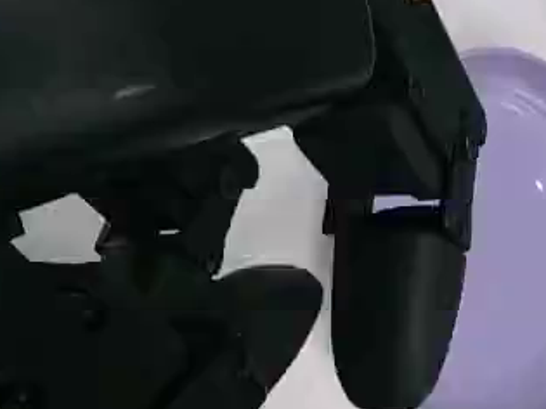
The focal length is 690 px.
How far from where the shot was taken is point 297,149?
30.7 cm

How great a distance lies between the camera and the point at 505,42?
0.363m

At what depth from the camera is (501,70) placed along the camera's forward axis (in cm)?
33.3

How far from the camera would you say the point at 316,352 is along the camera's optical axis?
0.304 meters

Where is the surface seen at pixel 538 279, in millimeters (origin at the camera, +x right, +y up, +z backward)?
(144, -41, -355)

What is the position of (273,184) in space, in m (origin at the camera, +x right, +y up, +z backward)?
(0.001, 0.008, -0.300)

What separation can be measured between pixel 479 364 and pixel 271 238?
0.130 metres

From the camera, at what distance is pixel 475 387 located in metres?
0.333

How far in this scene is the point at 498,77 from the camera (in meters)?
0.336

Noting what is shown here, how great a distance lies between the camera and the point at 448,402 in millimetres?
321

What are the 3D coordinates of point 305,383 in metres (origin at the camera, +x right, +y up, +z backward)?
(0.015, -0.080, -0.300)

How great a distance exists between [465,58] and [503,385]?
0.553 ft

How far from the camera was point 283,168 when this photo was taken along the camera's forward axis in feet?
0.995

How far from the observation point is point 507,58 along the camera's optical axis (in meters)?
0.328
